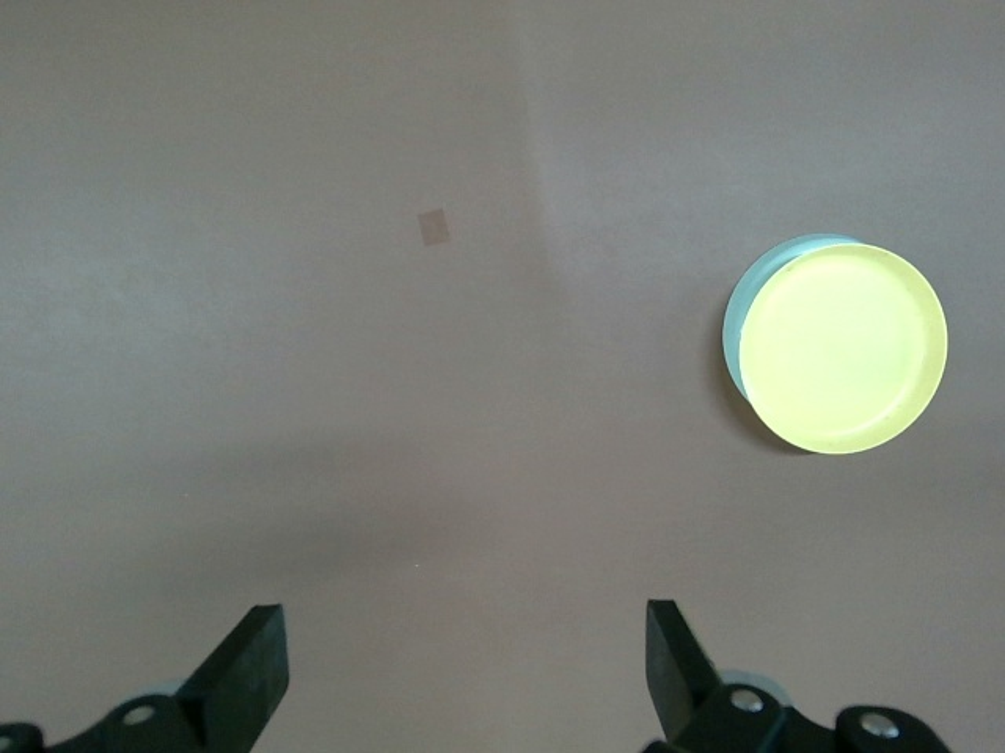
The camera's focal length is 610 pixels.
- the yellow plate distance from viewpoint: 21.8 inches.
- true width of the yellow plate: 7.3 inches.
